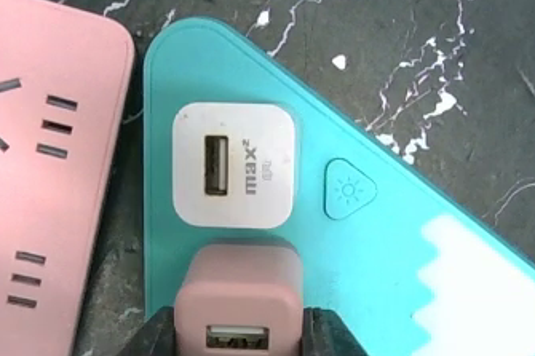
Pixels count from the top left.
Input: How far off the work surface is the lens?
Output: around 19.8 cm
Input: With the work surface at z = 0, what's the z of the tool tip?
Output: around 5.7 cm
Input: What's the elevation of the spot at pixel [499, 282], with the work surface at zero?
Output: around 4.6 cm
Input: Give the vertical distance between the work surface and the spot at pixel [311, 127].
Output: around 3.8 cm
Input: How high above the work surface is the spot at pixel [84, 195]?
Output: around 2.8 cm
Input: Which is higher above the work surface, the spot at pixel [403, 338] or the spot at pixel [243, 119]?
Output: the spot at pixel [243, 119]
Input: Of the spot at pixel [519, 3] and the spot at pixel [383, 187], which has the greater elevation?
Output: the spot at pixel [383, 187]
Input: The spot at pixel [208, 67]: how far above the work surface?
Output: around 3.3 cm
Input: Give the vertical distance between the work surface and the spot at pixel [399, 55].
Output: around 0.0 cm
